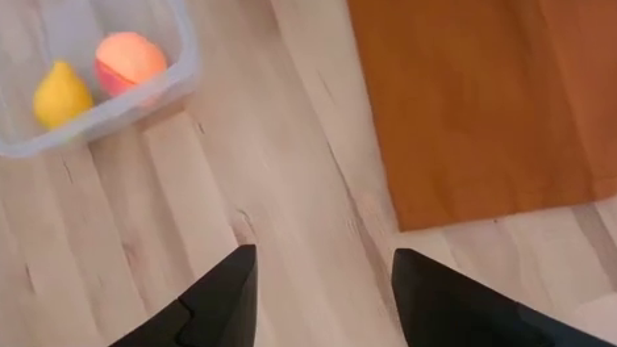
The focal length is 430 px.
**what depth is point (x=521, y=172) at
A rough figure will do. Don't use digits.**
Twenty-nine centimetres

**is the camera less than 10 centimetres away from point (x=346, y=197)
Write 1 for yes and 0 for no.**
0

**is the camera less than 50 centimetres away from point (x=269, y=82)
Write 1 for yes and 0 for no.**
1

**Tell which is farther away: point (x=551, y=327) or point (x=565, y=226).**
Point (x=565, y=226)

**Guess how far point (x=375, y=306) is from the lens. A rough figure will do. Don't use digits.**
Thirty centimetres

